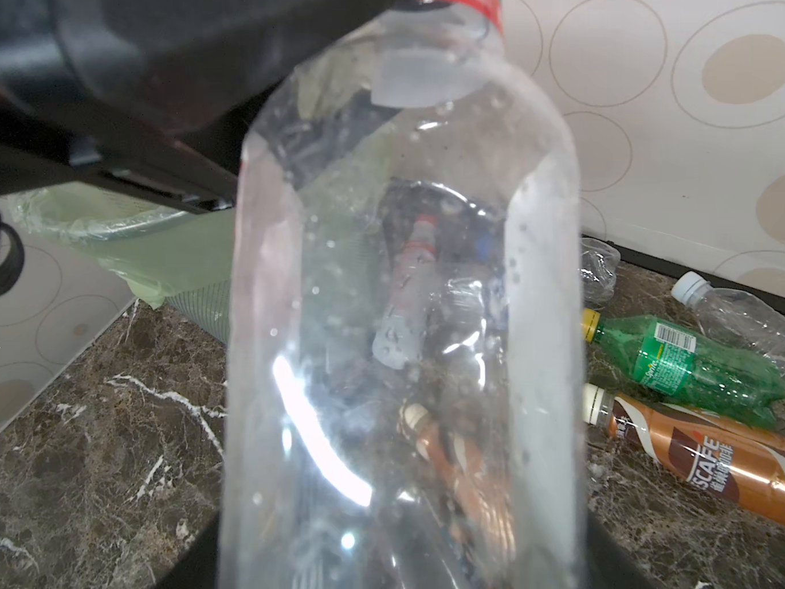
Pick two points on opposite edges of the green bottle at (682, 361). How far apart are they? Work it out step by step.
Real size ~ 5.8 cm
Edges: (670, 396), (693, 331)
Apparent size = sqrt((693 - 670)**2 + (396 - 331)**2) = 69 px
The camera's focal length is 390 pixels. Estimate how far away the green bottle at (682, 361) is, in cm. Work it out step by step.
Distance = focal length * real size / apparent size = 390 * 5.8 / 69 = 32.8 cm
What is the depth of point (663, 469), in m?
0.34
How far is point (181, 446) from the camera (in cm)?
42.7
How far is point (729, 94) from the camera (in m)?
0.34
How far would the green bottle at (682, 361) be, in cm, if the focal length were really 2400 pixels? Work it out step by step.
Distance = focal length * real size / apparent size = 2400 * 5.8 / 69 = 201.7 cm
